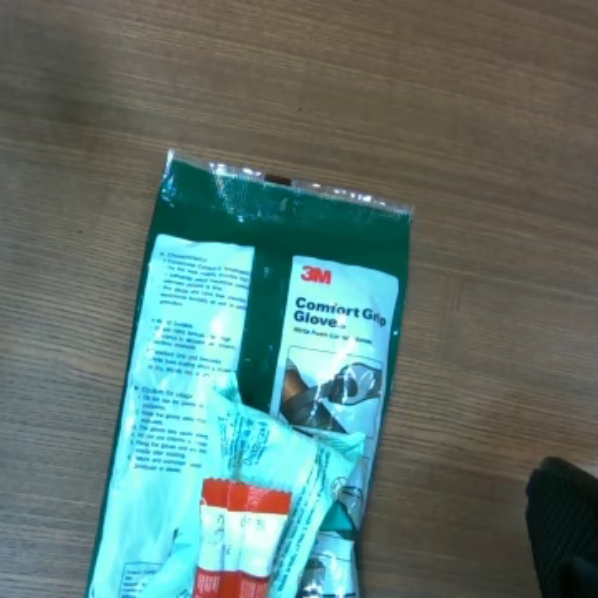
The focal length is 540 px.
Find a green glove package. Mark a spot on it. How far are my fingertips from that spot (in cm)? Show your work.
Where the fingertips would meet: at (250, 491), depth: about 9.5 cm
Green glove package: at (273, 289), depth: about 27.2 cm
Ahead = object depth - fingertip depth = 27.2 - 9.5 = 17.7 cm
Right of the fingertips: about 1.0 cm
Down from the fingertips: about -3.9 cm
Straight-line distance = sqrt(ahead^2 + right^2 + down^2) = sqrt(17.7^2 + 1.0^2 + (-3.9)^2) = 18.2 cm
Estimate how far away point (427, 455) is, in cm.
28.4
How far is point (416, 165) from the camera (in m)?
0.312
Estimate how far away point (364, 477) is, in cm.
26.1
